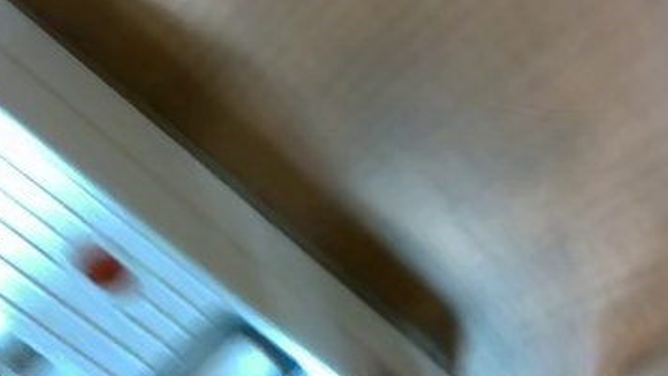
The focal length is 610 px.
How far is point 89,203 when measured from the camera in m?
0.075

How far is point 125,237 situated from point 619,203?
0.064 meters

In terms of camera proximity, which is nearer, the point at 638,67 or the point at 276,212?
the point at 638,67

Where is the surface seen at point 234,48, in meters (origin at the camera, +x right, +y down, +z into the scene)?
(-0.013, -0.018, 0.079)

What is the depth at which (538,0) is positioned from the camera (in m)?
0.070

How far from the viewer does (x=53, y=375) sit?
0.282ft

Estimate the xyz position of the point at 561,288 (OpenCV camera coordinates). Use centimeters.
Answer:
(3.3, 1.5, 9.1)

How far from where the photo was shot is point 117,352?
0.269ft

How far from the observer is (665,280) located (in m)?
0.087

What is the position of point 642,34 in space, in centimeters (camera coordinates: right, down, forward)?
(3.4, -1.7, 7.0)

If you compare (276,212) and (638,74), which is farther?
(276,212)

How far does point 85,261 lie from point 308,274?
0.031 metres

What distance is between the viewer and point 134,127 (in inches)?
3.19

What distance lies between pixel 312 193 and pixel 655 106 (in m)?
0.045

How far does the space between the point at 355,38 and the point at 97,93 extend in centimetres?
3.5

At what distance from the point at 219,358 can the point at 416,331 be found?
0.113 feet

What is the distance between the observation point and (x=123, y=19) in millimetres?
79

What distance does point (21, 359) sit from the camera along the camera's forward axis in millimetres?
85

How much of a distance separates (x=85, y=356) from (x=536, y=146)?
2.63 inches

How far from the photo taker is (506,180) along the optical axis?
83 mm
